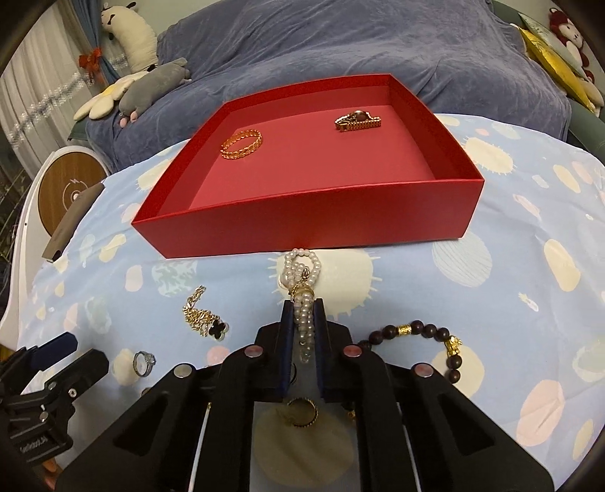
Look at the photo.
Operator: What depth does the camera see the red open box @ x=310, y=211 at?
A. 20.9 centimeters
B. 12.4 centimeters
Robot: B. 12.4 centimeters
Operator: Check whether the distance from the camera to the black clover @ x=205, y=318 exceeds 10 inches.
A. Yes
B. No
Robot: B. No
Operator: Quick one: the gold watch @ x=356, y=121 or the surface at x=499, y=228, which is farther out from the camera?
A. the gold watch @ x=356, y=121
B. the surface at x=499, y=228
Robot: A. the gold watch @ x=356, y=121
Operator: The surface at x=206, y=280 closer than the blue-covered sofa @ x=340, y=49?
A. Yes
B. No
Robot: A. Yes
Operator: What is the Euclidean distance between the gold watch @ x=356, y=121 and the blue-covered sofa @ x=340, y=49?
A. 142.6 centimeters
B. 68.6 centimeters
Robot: B. 68.6 centimeters
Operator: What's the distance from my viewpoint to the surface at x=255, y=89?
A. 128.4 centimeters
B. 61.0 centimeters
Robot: B. 61.0 centimeters
